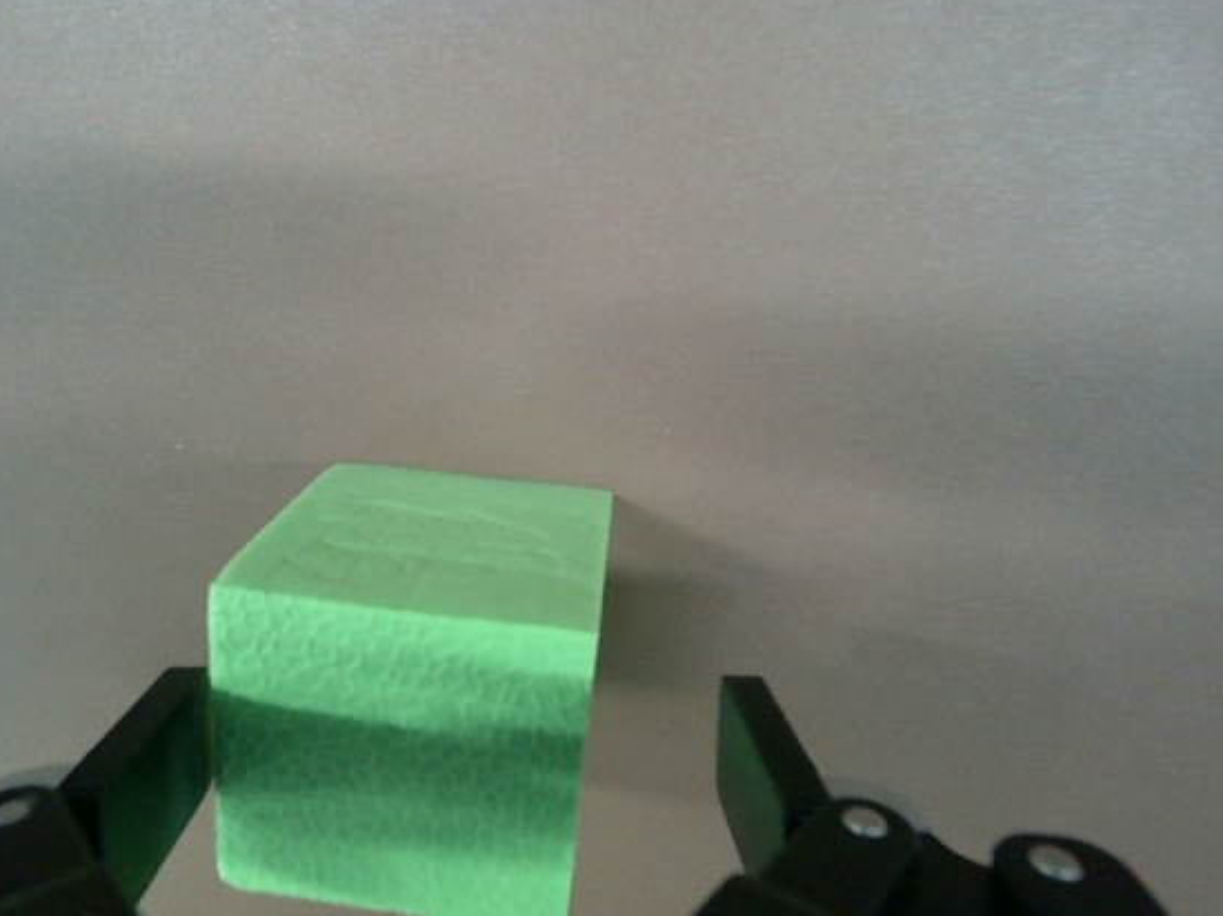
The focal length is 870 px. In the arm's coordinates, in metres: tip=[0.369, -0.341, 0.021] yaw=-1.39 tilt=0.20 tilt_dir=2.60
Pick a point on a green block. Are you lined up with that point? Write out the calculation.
Green block: at (414, 703)
Spot straight below the gripper: (466, 717)
Offset right in the picture ≈ -0.002 m
Offset up in the picture ≈ 0.023 m
Picture right, in the arm's axes = (cos(yaw), sin(yaw)) = (cos(-1.39), sin(-1.39)) = (0.180, -0.984)
Picture up, in the arm's axes = (-sin(yaw), cos(yaw)) = (0.984, 0.180)
Move = offset right × picture right + offset up × picture up = -0.002 × (0.180, -0.984) + 0.023 × (0.984, 0.180) = (0.022, 0.006) m
Goal = tip + move = (0.369, -0.341) + (0.022, 0.006) = (0.391, -0.335) m
Length of the move = √(0.022² + 0.006²) = 0.023 m
Lined up (within 0.02 m)? 0.023 ≥ 0.02, so no
